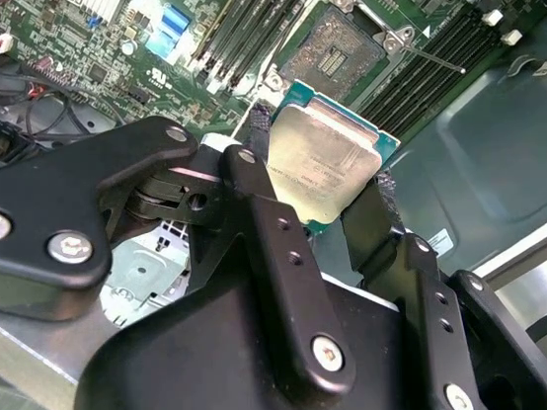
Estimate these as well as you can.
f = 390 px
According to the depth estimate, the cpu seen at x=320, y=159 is 143 mm from the camera.
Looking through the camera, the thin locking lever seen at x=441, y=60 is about 267 mm away.
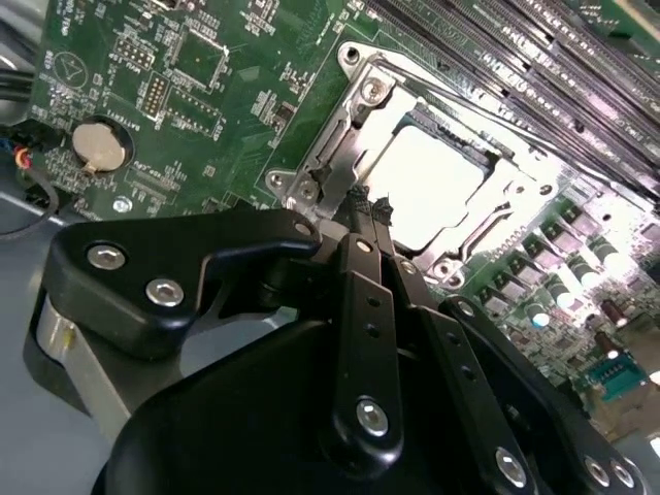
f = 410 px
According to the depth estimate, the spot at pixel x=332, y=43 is 139 mm from the camera.
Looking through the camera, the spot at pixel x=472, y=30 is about 132 mm away.
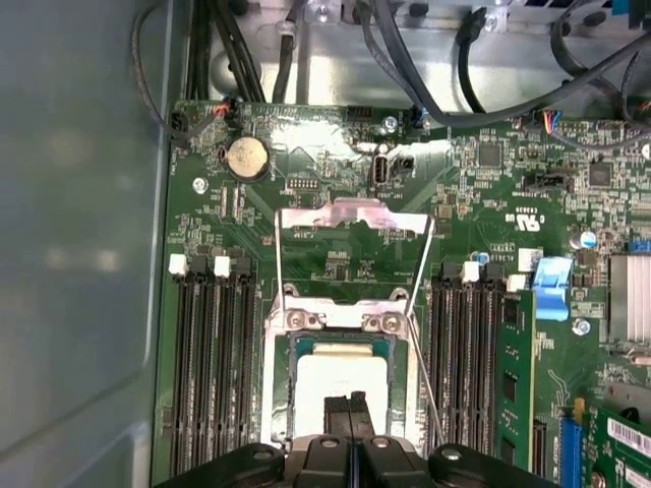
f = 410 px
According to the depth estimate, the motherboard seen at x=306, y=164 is 204 mm from the camera.
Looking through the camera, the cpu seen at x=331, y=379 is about 190 mm away.
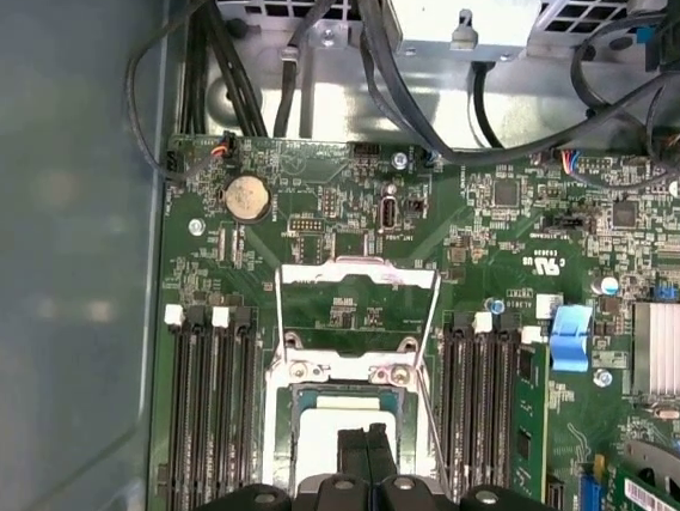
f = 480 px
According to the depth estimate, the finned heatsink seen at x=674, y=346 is 213 mm from the camera.
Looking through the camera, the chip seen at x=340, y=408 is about 213 mm away.
